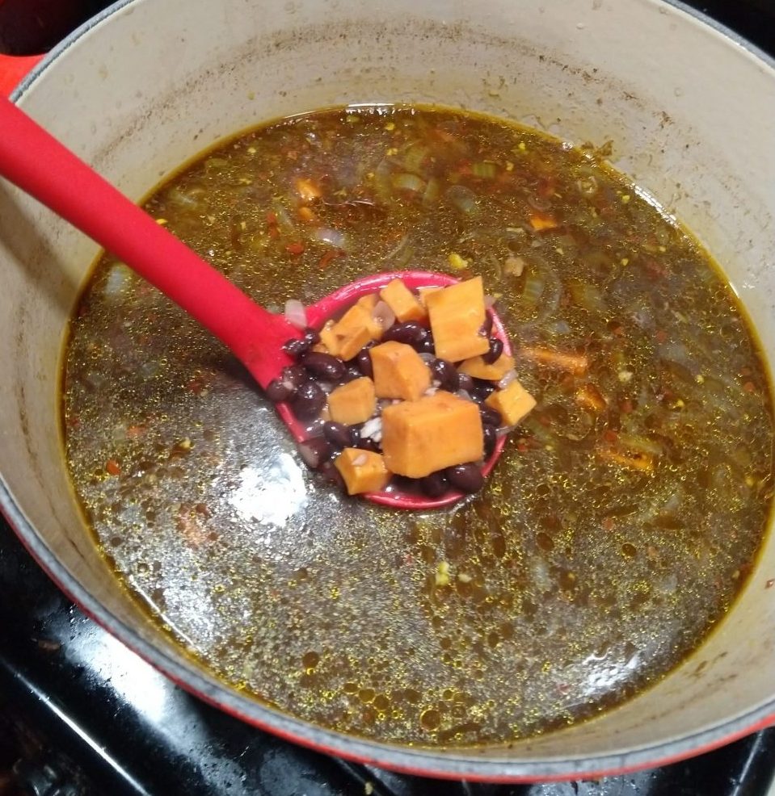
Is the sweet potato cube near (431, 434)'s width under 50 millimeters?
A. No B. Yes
B
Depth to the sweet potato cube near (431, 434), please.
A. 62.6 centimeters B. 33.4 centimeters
B
